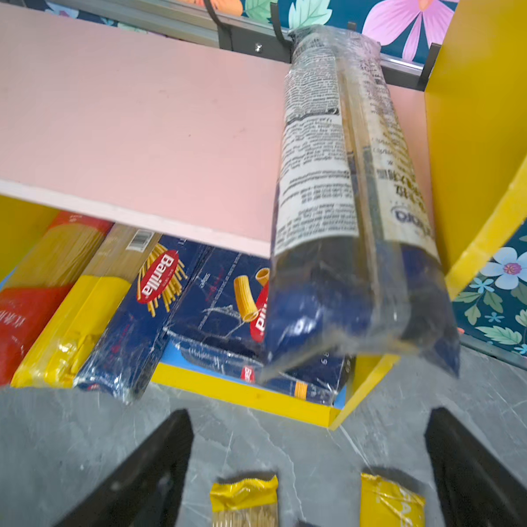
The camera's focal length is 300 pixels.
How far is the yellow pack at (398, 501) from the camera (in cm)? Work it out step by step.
Physical size ≈ 8.6 cm
Edges: (361, 500), (425, 502)
Apparent size = sqrt((425 - 361)^2 + (502 - 500)^2) = 64 px
Distance = focal length * physical size / apparent size = 300 * 8.6 / 64 = 40.3 cm
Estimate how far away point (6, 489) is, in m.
0.392
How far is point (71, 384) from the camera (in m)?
0.320
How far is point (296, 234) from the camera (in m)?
0.122
